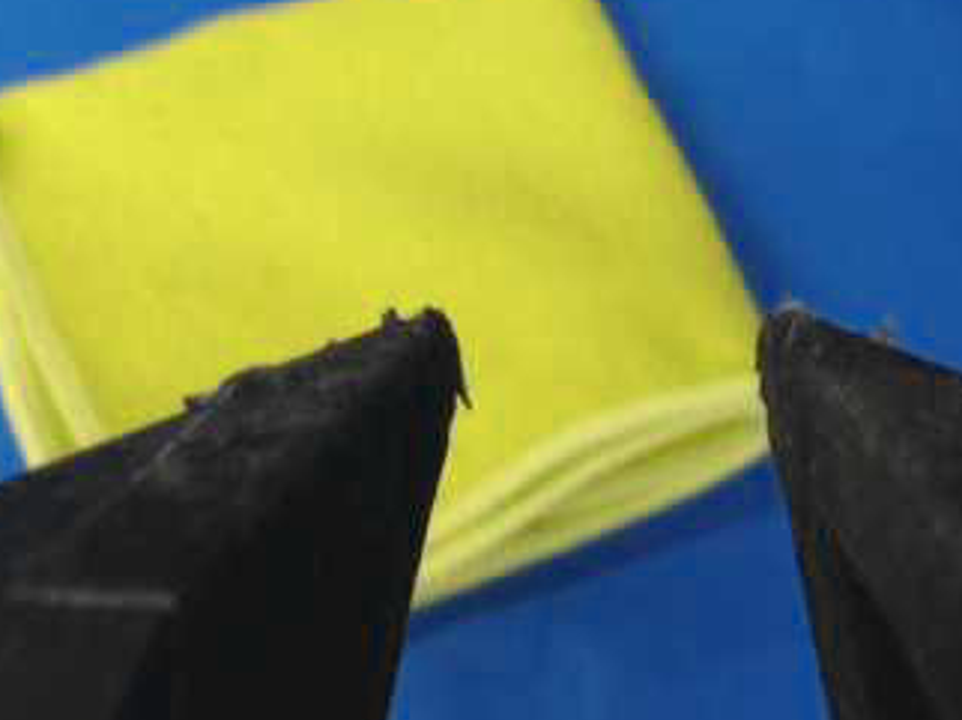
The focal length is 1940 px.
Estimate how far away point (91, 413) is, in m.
0.392
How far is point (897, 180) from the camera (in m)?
0.436
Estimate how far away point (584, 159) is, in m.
0.427
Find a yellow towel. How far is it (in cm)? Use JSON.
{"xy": [186, 210], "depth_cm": 42.1}
